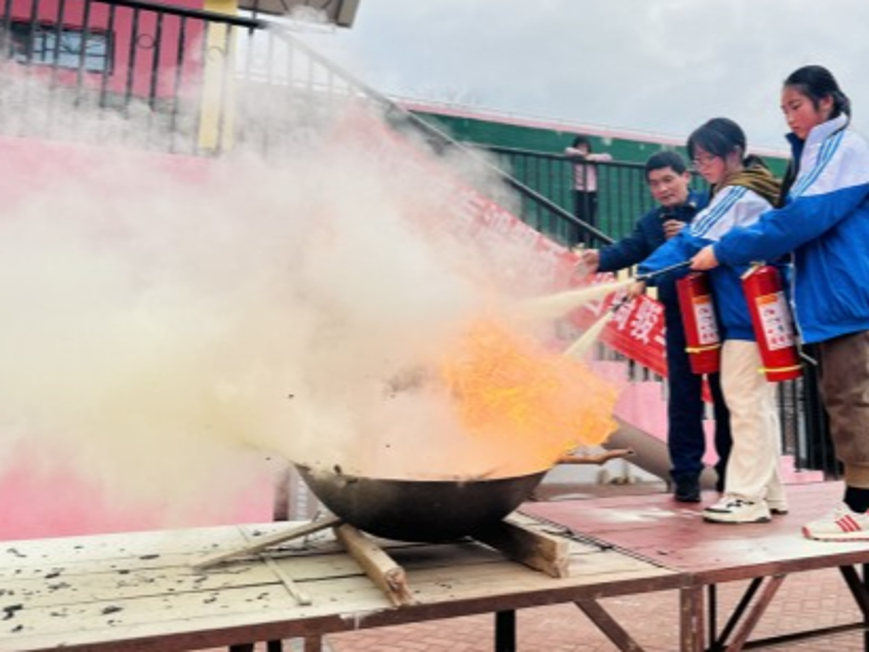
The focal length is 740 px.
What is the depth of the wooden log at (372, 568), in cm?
249.4
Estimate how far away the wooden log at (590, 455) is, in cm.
320.1
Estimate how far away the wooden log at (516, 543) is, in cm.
283.6
